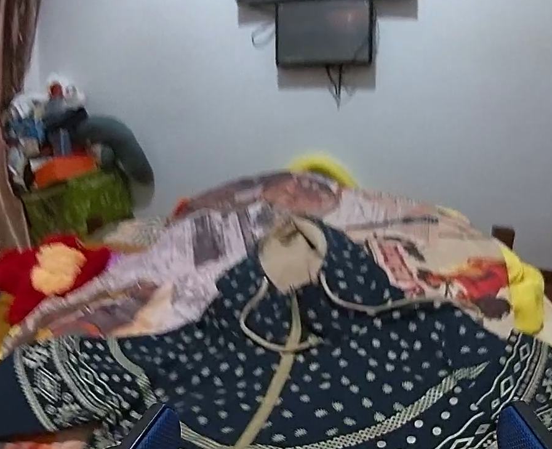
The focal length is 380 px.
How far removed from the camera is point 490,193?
1.498 metres

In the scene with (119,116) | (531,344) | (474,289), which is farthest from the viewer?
(119,116)

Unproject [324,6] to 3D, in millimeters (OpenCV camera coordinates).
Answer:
(155, -908, 1368)

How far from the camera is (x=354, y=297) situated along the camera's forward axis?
47.1 cm

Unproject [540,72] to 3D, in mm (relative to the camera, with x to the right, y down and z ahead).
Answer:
(1077, -721, 1249)

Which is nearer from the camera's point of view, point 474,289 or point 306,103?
point 474,289

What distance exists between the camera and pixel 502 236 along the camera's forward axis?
36.72 inches

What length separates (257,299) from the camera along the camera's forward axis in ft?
1.684

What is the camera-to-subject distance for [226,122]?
170.9 centimetres

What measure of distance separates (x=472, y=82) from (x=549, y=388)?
4.721 feet

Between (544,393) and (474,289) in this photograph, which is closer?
(544,393)

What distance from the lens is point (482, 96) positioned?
137.0 cm

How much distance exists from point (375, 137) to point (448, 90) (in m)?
0.382

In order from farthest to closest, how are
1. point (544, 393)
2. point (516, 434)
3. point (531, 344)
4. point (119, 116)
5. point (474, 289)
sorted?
point (119, 116), point (474, 289), point (531, 344), point (544, 393), point (516, 434)

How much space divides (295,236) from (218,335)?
9.79 inches

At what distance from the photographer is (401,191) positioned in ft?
5.282

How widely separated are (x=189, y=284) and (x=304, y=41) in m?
1.210

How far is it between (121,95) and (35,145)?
0.509 m

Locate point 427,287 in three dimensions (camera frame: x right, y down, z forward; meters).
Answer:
(0.214, 0.086, 0.499)

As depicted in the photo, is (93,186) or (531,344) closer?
(531,344)

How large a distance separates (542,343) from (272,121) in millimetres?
1483

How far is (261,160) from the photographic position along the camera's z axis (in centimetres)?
172.8

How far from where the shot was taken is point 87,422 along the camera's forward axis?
1.241 ft
